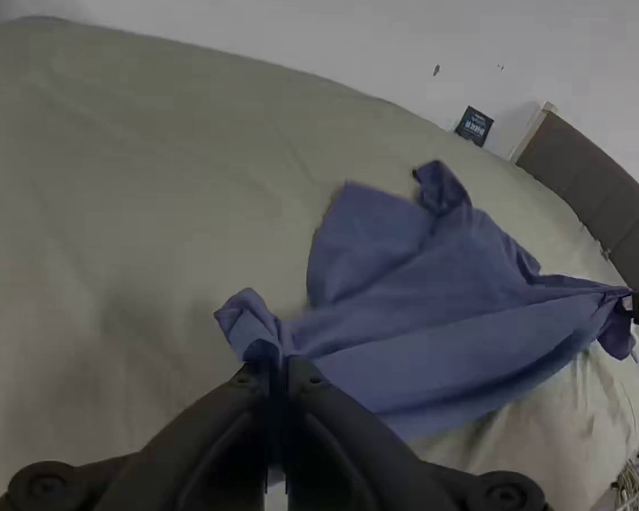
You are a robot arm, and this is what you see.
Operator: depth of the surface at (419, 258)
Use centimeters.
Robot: 34.0
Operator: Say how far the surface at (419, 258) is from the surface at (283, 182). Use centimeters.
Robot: 17.3
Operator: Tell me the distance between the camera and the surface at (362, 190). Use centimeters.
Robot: 38.9
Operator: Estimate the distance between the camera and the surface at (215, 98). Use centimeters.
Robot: 46.0
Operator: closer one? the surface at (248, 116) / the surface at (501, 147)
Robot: surface at (248, 116)
